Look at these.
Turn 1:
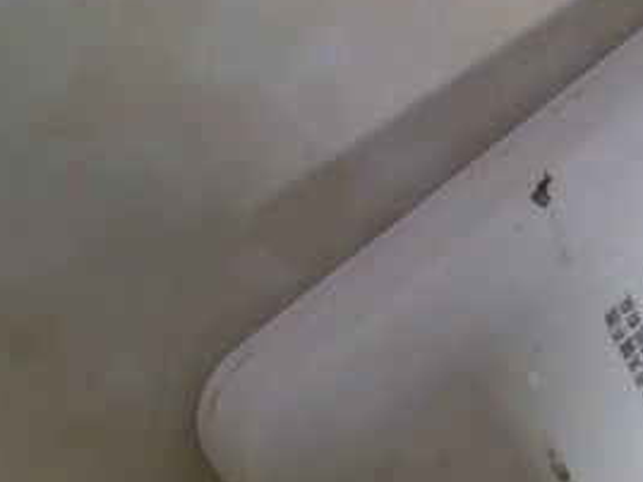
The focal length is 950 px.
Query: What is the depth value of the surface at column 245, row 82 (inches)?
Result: 3.6in.
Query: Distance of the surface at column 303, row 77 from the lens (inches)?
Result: 3.7in.
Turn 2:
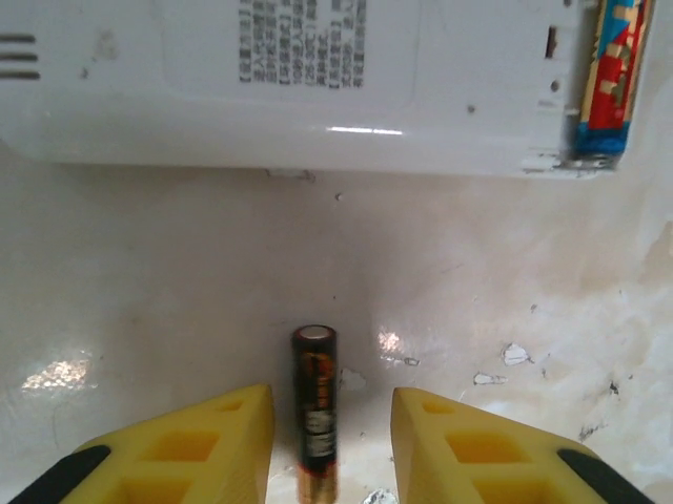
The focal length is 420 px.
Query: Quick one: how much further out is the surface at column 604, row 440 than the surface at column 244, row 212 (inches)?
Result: 1.8in.
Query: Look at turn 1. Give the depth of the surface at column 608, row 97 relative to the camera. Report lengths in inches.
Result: 3.8in.
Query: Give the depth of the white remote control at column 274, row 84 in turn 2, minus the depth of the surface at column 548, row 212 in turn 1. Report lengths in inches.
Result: -0.9in.
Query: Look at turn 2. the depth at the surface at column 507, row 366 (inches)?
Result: 4.5in.
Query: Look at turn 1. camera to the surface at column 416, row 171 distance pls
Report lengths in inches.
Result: 4.0in.
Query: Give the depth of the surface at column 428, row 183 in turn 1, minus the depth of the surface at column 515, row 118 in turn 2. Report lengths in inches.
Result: 0.9in.
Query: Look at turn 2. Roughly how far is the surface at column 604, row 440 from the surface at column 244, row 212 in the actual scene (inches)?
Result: 5.3in.
